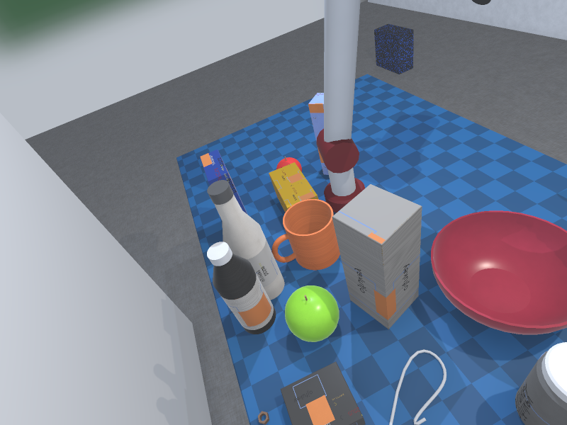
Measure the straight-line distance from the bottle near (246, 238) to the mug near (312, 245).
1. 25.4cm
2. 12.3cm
2. 12.3cm
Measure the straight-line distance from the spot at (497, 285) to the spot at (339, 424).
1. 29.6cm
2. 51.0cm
1. 29.6cm
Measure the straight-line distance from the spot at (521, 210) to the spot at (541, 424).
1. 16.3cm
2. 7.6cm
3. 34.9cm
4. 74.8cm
3. 34.9cm
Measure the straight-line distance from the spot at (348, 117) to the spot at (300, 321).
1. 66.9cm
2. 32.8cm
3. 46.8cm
2. 32.8cm
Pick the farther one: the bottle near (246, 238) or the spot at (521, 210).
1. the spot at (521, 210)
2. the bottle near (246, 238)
1. the spot at (521, 210)
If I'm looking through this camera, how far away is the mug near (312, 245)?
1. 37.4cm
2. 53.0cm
2. 53.0cm
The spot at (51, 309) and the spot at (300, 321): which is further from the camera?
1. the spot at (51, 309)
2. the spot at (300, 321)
1. the spot at (51, 309)
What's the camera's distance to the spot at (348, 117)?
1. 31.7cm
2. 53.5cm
2. 53.5cm
